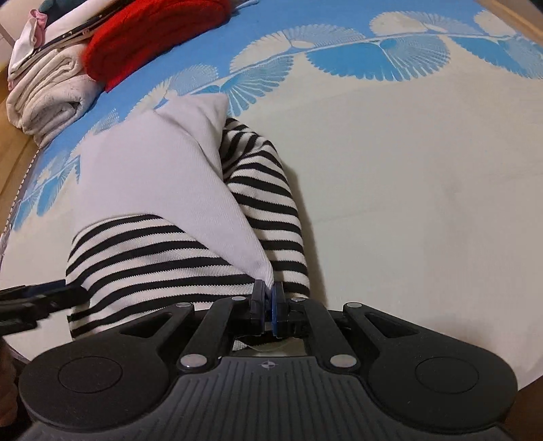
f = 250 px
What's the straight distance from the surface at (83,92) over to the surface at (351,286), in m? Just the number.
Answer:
1.111
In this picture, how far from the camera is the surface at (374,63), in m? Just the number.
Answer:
0.315
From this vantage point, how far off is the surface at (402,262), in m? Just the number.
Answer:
0.194
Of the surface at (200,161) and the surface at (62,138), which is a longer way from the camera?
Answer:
surface at (62,138)
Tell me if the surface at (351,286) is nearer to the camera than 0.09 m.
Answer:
no
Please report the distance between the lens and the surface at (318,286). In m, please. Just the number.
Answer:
0.210
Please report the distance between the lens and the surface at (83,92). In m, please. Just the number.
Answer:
0.709
